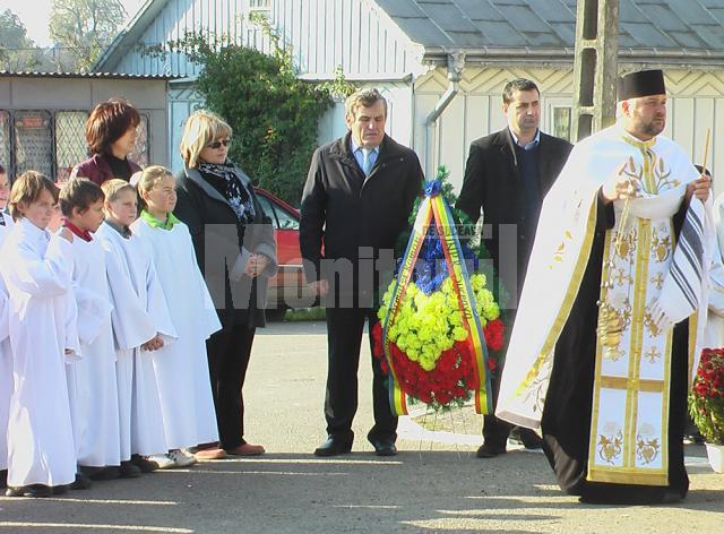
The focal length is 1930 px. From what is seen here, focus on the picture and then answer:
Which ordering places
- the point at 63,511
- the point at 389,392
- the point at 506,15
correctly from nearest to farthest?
the point at 63,511 < the point at 389,392 < the point at 506,15

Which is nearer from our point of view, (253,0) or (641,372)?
(641,372)

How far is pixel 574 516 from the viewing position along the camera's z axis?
955cm

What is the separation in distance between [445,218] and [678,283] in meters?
2.19

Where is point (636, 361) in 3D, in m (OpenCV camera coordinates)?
(1.43, 0.49, 10.09)

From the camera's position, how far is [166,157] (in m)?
30.4

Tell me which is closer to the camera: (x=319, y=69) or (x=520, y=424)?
(x=520, y=424)

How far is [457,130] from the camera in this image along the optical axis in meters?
27.9

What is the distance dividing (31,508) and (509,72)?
19.0m

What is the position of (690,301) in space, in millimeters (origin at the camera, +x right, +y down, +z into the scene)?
(1677, 176, 9862)

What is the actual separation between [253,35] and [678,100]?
23.2 feet

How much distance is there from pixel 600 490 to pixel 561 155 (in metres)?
2.82

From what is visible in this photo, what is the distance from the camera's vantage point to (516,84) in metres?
11.9

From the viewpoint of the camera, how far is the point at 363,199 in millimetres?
12004

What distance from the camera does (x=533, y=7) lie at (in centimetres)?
2884

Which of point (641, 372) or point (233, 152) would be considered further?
point (233, 152)

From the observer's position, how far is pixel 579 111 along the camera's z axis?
45.8 feet

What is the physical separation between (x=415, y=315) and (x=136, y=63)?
27102 millimetres

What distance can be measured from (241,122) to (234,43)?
7.68 feet

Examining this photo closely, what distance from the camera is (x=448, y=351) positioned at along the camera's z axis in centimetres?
1148

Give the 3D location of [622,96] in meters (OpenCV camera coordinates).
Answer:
(1.36, -0.89, 10.08)

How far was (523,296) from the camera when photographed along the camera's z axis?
404 inches

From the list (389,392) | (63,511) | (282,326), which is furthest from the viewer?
(282,326)
